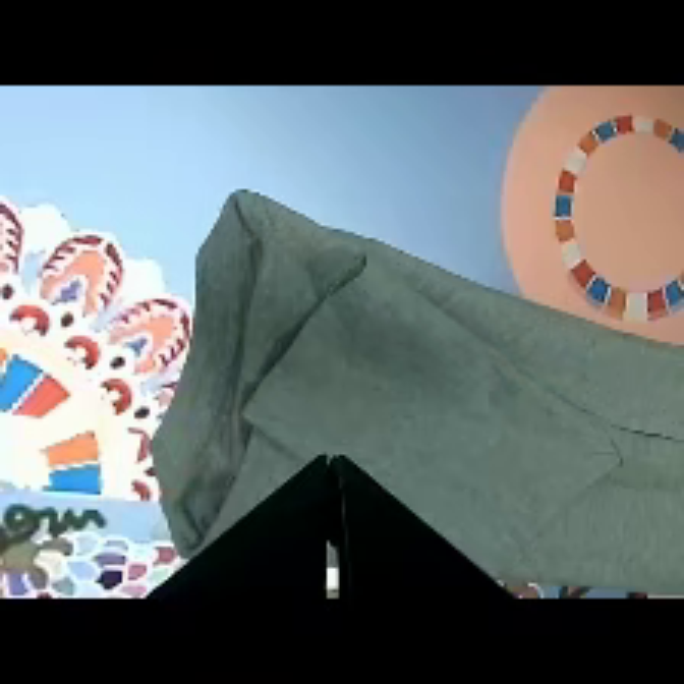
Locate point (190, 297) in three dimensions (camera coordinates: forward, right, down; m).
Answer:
(0.421, -0.074, -0.033)

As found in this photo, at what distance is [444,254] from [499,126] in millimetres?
93

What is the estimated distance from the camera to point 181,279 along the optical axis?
16.48 inches

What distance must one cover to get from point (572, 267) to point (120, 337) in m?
0.30

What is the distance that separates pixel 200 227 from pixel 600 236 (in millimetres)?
274

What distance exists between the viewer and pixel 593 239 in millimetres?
502

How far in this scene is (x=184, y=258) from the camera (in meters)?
0.42

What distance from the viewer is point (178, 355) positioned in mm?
420

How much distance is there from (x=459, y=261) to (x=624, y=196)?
136 millimetres

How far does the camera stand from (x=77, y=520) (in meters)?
0.41

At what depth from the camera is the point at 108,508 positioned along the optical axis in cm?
41.1

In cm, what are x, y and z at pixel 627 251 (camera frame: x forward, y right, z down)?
(51.0, 21.4, -7.2)

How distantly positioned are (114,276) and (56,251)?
0.03 metres

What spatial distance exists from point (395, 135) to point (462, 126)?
0.156ft

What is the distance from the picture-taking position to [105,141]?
40.4 centimetres

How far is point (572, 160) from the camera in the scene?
1.624 ft

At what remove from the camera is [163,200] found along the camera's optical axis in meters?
0.41

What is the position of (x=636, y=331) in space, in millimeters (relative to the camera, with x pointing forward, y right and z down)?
(516, 223, -16)
